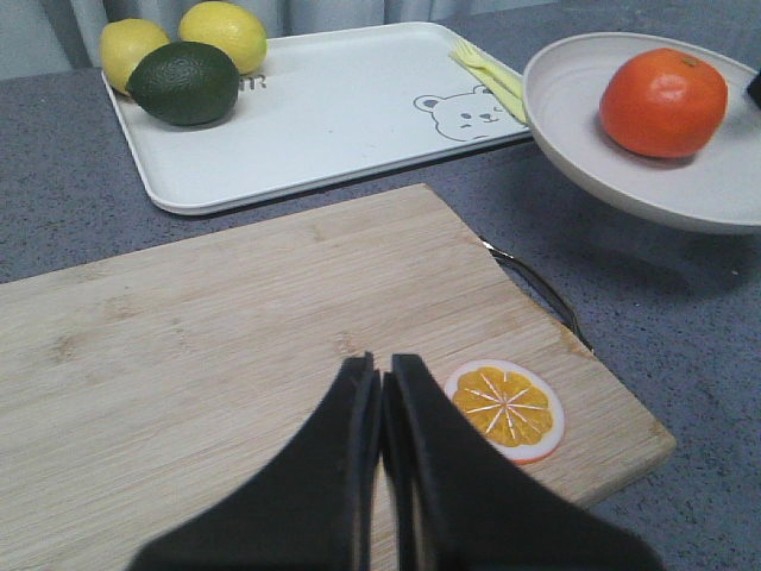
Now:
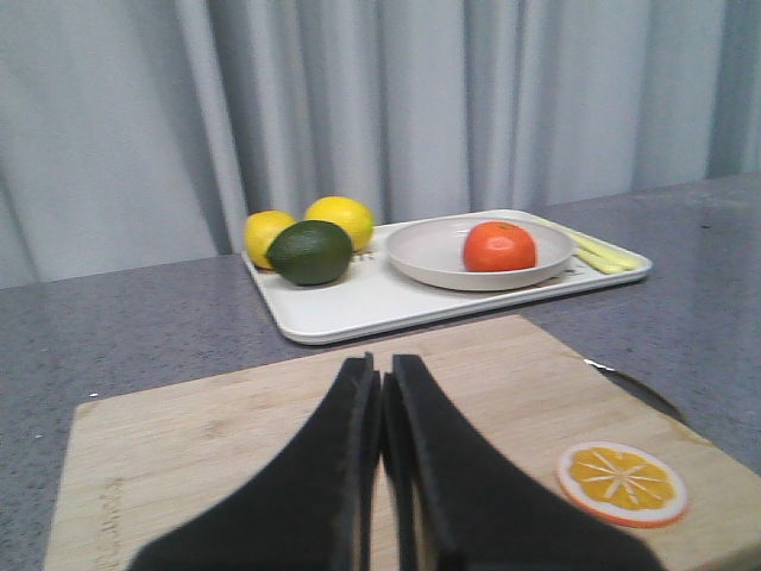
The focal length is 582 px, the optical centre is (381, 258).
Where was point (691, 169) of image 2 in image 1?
out of view
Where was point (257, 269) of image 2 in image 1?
[119, 98]
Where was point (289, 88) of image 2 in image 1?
out of view
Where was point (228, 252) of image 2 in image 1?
[85, 64]
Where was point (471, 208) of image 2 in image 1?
[385, 17]
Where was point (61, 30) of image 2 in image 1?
out of view
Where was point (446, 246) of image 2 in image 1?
[351, 72]
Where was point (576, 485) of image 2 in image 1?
hidden
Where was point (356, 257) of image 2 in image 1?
[245, 82]
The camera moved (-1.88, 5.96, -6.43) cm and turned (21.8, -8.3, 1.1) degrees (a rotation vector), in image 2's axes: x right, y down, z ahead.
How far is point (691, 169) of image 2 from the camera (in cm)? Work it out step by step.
Match in image 1: out of view, so can't triangulate
Depth by eye ~ 99.8 cm
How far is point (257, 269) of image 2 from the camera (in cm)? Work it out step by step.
Match in image 1: (119, 98)
Lens distortion: small
Corrected for the turn = (119, 98) rotated by (-21.8, 8.3, -1.1) degrees = (220, 330)
Parallax in y = 330 - 269 = 61 px
Pixels from centre = 330 - 258 = 72 px
Depth = (focal length * move down - pixels from centre * move ahead) / parallax = (582 * 5.96 - 72 * (-6.43)) / 61 = (3468.72 - (-462.96)) / 61 = 3931.68 / 61 = 64.5 cm
